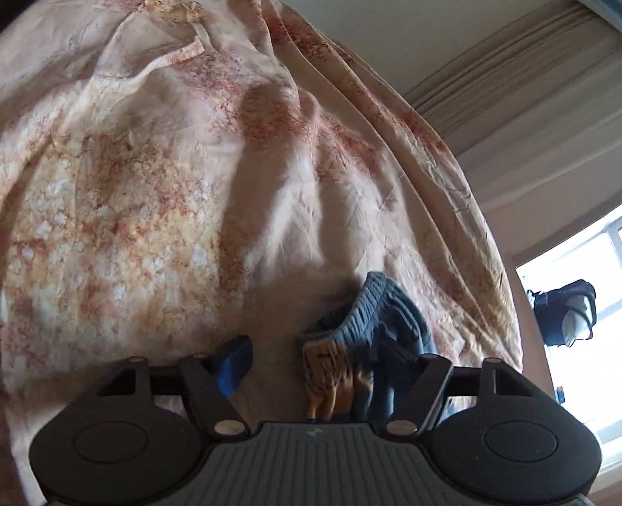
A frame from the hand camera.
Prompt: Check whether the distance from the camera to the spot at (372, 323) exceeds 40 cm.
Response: no

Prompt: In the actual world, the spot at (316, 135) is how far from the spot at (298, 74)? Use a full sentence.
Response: Measured point to point, the spot at (316, 135) and the spot at (298, 74) are 18.4 cm apart.

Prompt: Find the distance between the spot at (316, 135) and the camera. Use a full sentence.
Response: The camera is separated from the spot at (316, 135) by 26.6 cm.

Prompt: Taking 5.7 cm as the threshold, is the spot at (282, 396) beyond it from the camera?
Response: yes

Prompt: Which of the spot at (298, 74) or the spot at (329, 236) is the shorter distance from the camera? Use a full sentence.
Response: In the depth comparison of the spot at (298, 74) and the spot at (329, 236), the closer one is the spot at (329, 236).

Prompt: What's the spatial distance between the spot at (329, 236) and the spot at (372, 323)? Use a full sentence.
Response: The straight-line distance between the spot at (329, 236) and the spot at (372, 323) is 8.5 cm.

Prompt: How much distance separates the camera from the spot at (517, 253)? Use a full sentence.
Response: The range from the camera to the spot at (517, 253) is 136.6 cm.

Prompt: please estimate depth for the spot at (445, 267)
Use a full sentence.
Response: Looking through the camera, the spot at (445, 267) is about 35.5 cm away.

